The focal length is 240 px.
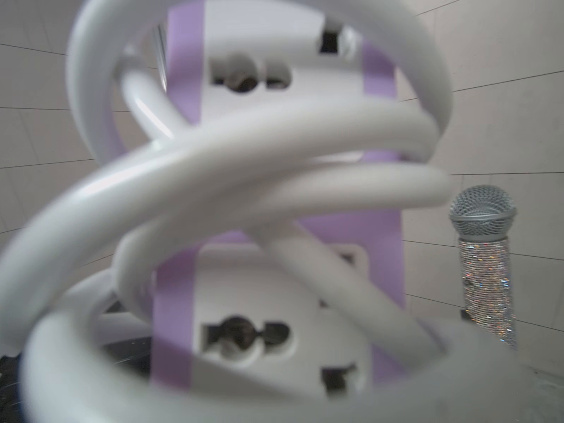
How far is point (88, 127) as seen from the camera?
6.0 centimetres

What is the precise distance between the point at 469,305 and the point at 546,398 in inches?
12.79

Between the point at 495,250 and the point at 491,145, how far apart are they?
27.3cm

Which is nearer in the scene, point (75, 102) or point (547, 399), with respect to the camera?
point (75, 102)

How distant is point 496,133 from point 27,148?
98.6cm

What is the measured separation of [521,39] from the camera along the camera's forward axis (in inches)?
14.73

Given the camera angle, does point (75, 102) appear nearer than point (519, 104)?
Yes

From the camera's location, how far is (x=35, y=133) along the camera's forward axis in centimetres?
56.8

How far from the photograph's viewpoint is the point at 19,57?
540 mm

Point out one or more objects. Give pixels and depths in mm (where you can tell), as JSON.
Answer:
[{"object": "cord", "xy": [237, 158]}, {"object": "glittery microphone", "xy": [483, 256], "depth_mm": 244}, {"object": "power strip", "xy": [243, 329]}]

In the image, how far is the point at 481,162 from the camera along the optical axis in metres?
0.434

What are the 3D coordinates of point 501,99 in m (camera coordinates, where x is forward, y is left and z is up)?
(0.400, -0.349, 0.165)

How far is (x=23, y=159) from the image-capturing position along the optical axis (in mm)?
552

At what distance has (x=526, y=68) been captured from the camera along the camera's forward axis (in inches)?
14.91

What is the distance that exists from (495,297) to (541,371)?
376 millimetres

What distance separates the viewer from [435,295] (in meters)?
0.517

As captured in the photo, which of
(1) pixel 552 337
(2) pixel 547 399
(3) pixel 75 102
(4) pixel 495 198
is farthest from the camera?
(1) pixel 552 337

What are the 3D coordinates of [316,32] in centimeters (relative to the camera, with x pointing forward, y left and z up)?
(6.0, -0.8, 4.0)
